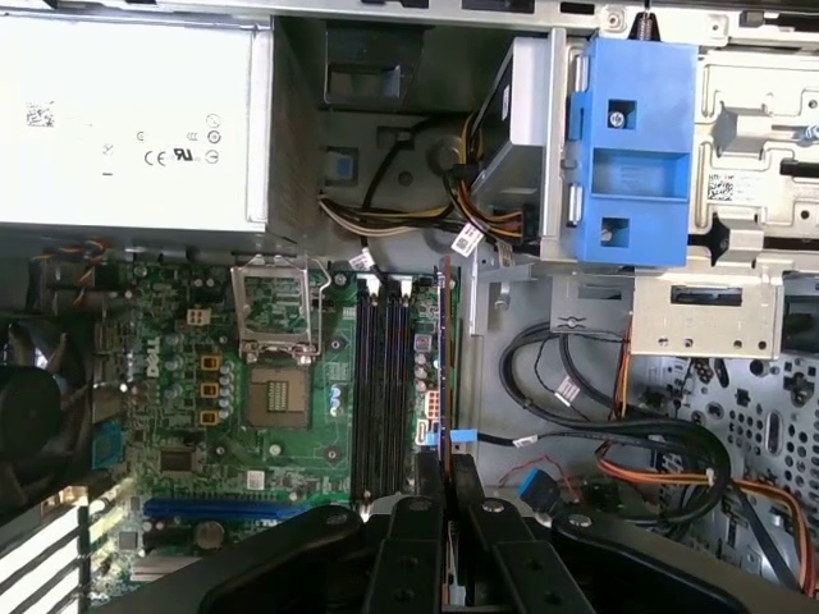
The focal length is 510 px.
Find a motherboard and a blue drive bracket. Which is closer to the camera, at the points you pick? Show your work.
Motherboard: at (237, 434), depth ≈ 33.8 cm
Blue drive bracket: at (632, 115), depth ≈ 18.6 cm
Comparison: 18.6 < 33.8
Closer to the camera: blue drive bracket
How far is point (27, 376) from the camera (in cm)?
23.5
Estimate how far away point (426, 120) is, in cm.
34.0
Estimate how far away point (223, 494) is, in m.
0.34
